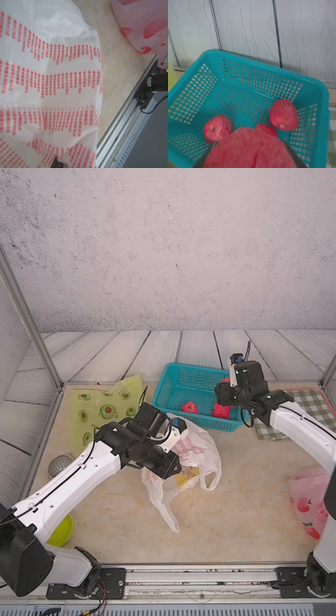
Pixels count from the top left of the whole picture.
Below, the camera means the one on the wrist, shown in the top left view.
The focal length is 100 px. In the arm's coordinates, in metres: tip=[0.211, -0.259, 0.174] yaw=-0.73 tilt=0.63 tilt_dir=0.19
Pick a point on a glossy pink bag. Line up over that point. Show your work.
Glossy pink bag: pixel (150, 23)
Where the gripper would land: (41, 120)
Offset right in the picture ~ 0.266 m
Offset up in the picture ~ 0.232 m
Picture right, in the arm's axes = (cos(yaw), sin(yaw)) = (cos(-0.73), sin(-0.73)) = (0.745, -0.667)
Picture up, in the arm's axes = (-sin(yaw), cos(yaw)) = (0.667, 0.745)
Move = offset right * picture right + offset up * picture up = 0.266 * (0.745, -0.667) + 0.232 * (0.667, 0.745) = (0.353, -0.005) m
Target = tip + move = (0.211, -0.259) + (0.353, -0.005) = (0.564, -0.264) m
Length of the move = sqrt(0.353**2 + (-0.005)**2) = 0.353 m
Lined up before the move (within 0.02 m)? 0.353 >= 0.02, so no
